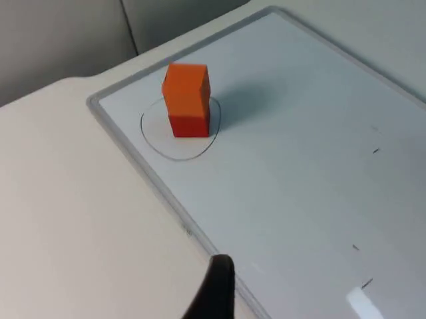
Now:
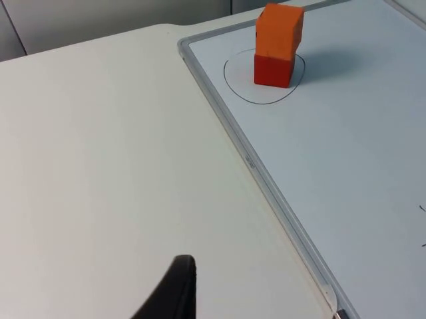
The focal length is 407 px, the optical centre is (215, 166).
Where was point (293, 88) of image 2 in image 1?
[214, 135]
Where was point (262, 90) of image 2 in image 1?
[184, 143]
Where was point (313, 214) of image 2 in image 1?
[256, 278]
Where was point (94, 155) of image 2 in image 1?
[22, 257]
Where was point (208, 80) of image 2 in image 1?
[127, 141]
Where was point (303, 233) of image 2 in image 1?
[249, 302]
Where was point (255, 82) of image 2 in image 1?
[176, 136]
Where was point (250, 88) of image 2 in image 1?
[172, 142]
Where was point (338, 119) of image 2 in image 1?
[262, 164]
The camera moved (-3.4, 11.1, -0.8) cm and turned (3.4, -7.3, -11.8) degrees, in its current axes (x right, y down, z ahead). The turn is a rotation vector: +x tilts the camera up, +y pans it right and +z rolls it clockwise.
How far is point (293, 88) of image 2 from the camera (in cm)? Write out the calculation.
Same point in image 1: (214, 135)
Lens distortion: small
With the camera's turn undone = (214, 135) rotated by (-3.4, 7.3, 11.8) degrees = (270, 165)
Parallax in y = 165 − 88 = 77 px
Pixels from centre = 165 − 166 = -1 px
Depth = (focal length × move down − pixels from centre × move ahead) ÷ parallax = (407 × 11.1 − (-1) × (-0.8)) ÷ 77 = (4517.7 − 0.8) ÷ 77 = 4516.9 ÷ 77 = 58.7 cm
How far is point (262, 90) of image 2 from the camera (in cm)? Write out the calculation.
Same point in image 1: (184, 143)
Lens distortion: small
With the camera's turn undone = (184, 143) rotated by (-3.4, 7.3, 11.8) degrees = (238, 167)
Parallax in y = 167 − 90 = 77 px
Pixels from centre = 167 − 166 = 1 px
Depth = (focal length × move down − pixels from centre × move ahead) ÷ parallax = (407 × 11.1 − 1 × (-0.8)) ÷ 77 = (4517.7 − (-0.8)) ÷ 77 = 4518.5 ÷ 77 = 58.7 cm
